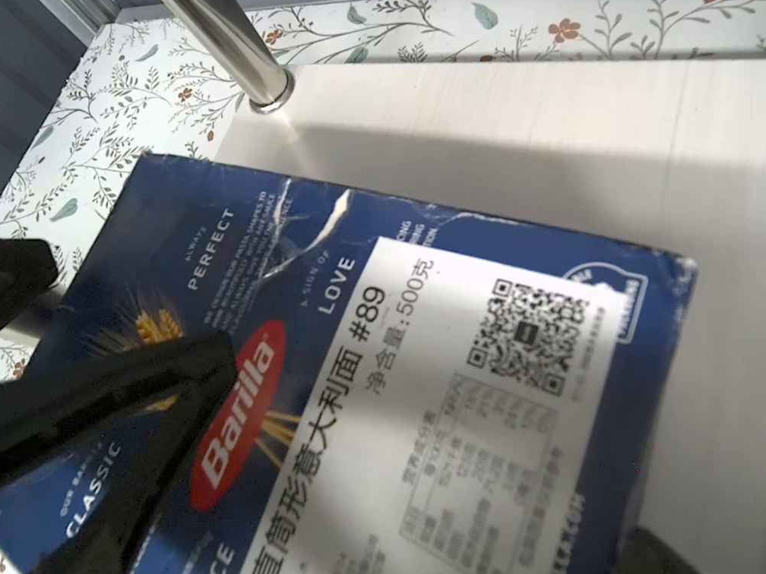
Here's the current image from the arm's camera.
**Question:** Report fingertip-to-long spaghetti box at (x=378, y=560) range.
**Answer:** Around 0.7 inches to the long spaghetti box at (x=378, y=560).

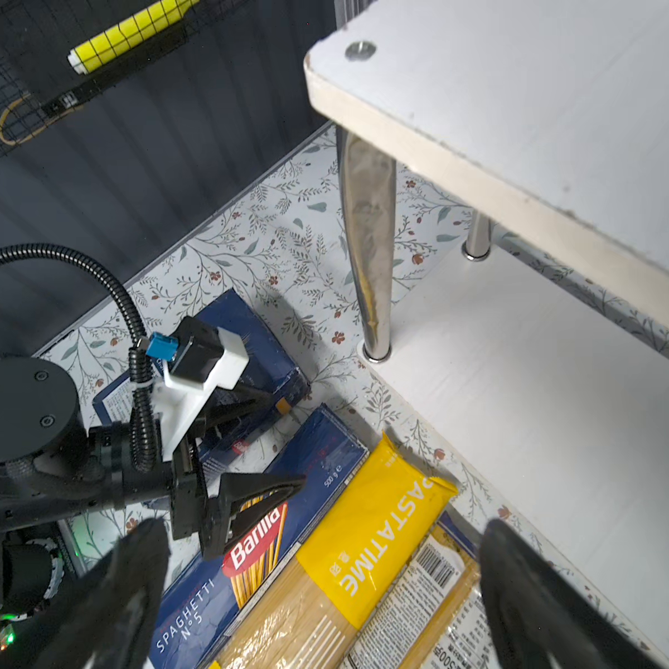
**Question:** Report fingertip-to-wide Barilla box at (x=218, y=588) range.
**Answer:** Around 12.9 inches to the wide Barilla box at (x=218, y=588).

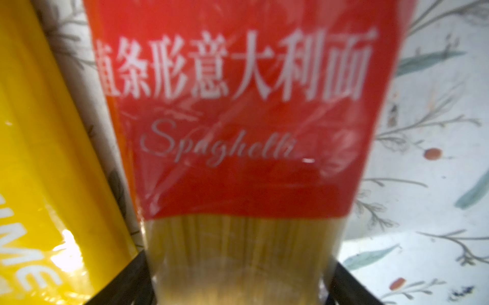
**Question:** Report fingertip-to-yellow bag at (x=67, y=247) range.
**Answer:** Around 2.9 inches to the yellow bag.

